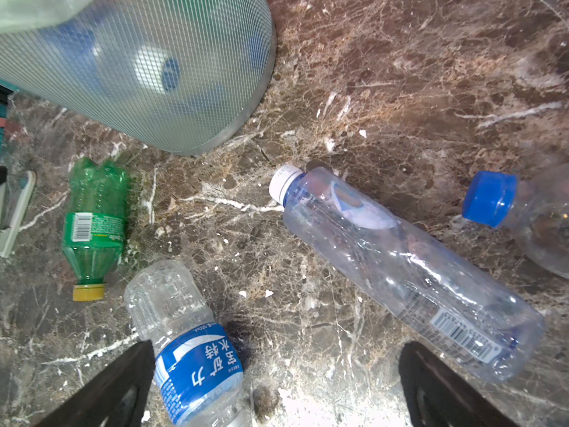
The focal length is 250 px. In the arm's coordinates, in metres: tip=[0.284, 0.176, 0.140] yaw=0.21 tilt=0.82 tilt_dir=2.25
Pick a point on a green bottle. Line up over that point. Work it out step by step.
Green bottle: at (95, 221)
Going straight down, the gripper lands at: (339, 313)
Error right in the image ~ -0.264 m
Error up in the image ~ 0.088 m
Image right, in the arm's axes = (cos(yaw), sin(yaw)) = (cos(0.21), sin(0.21)) = (0.978, 0.208)
Image up, in the arm's axes = (-sin(yaw), cos(yaw)) = (-0.208, 0.978)
Move = error right * image right + error up * image up = -0.264 * (0.978, 0.208) + 0.088 * (-0.208, 0.978) = (-0.276, 0.031) m
Target = tip + move = (0.284, 0.176) + (-0.276, 0.031) = (0.008, 0.207) m
Length of the move = sqrt((-0.276)**2 + 0.031**2) = 0.278 m
Lined up before moving (within 0.02 m)? 0.278 >= 0.02, so no
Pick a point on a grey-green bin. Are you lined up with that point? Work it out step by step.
Grey-green bin: at (116, 61)
Going straight down, the gripper lands at: (339, 313)
Error right in the image ~ -0.112 m
Error up in the image ~ 0.162 m
Image right, in the arm's axes = (cos(yaw), sin(yaw)) = (cos(0.21), sin(0.21)) = (0.978, 0.208)
Image up, in the arm's axes = (-sin(yaw), cos(yaw)) = (-0.208, 0.978)
Move = error right * image right + error up * image up = -0.112 * (0.978, 0.208) + 0.162 * (-0.208, 0.978) = (-0.143, 0.135) m
Target = tip + move = (0.284, 0.176) + (-0.143, 0.135) = (0.141, 0.311) m
Length of the move = sqrt((-0.143)**2 + 0.135**2) = 0.197 m
Lined up (within 0.02 m)? 0.197 >= 0.02, so no
